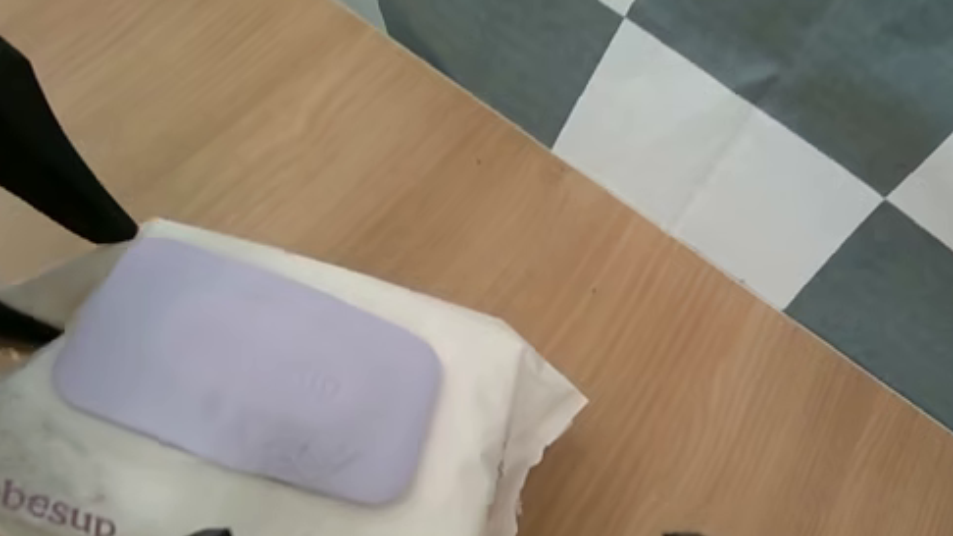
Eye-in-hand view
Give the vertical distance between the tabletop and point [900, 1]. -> Point [900, 1] is 14.7 cm above the tabletop.
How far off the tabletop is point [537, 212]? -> Point [537, 212] is 0.0 cm above the tabletop.
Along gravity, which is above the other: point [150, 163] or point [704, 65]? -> The one that's higher is point [704, 65].
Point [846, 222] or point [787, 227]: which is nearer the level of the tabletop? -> Of point [846, 222] and point [787, 227], point [787, 227] is lower.
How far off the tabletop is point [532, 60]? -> Relative to the tabletop, the height of point [532, 60] is 3.3 cm.
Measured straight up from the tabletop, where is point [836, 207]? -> Point [836, 207] is 6.0 cm above the tabletop.
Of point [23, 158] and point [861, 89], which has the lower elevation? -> The one that's lower is point [23, 158].
